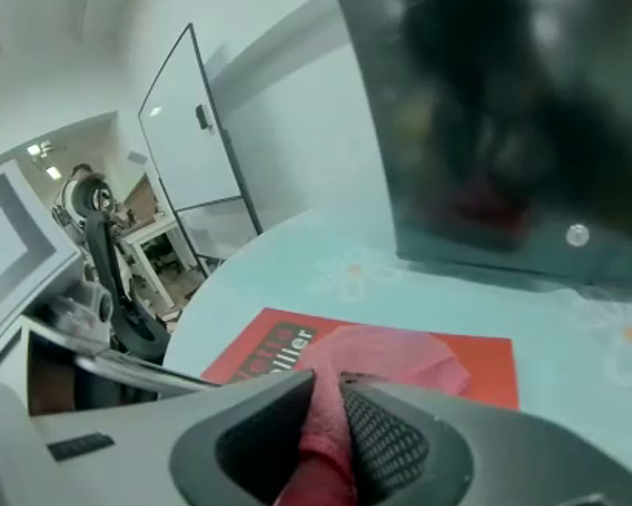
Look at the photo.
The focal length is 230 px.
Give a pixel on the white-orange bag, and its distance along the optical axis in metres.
No white-orange bag in view, so I can't say.
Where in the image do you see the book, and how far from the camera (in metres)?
(480, 364), 0.130 m
